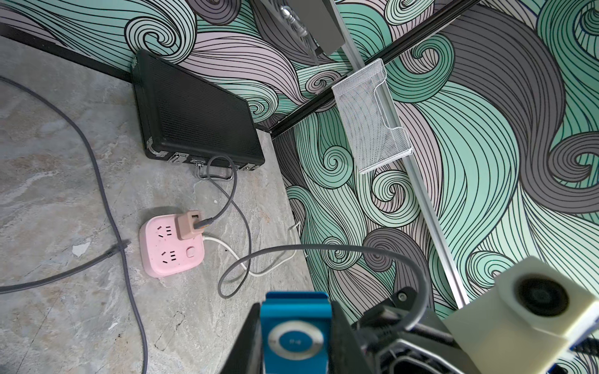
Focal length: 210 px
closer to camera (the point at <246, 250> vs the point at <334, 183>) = the point at <246, 250>
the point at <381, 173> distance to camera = 0.669 m
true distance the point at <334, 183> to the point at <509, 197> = 0.454 m
